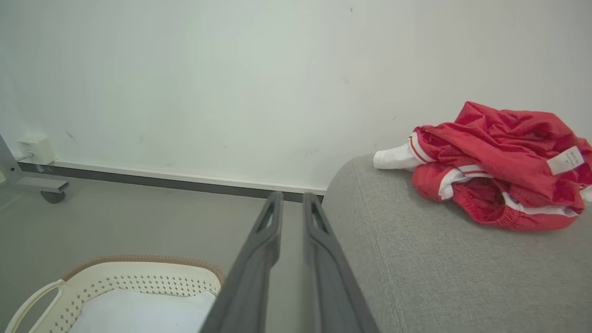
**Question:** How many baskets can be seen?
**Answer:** One basket

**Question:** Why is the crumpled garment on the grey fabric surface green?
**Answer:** The crumpled garment isn't green; it is red with white parts.

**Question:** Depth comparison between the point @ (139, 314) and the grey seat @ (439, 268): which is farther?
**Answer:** The point @ (139, 314).

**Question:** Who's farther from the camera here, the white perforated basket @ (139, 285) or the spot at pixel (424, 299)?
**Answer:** The white perforated basket @ (139, 285).

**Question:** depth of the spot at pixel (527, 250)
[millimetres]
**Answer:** Approximately 234 mm.

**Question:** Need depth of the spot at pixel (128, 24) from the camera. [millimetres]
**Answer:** Approximately 559 mm.

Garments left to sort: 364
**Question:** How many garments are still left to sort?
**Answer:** 364 garments

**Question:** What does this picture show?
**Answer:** A crumpled red and white garment lies on a grey fabric surface beside a white wall, with a pale basket on the floor and gripper fingers in front.

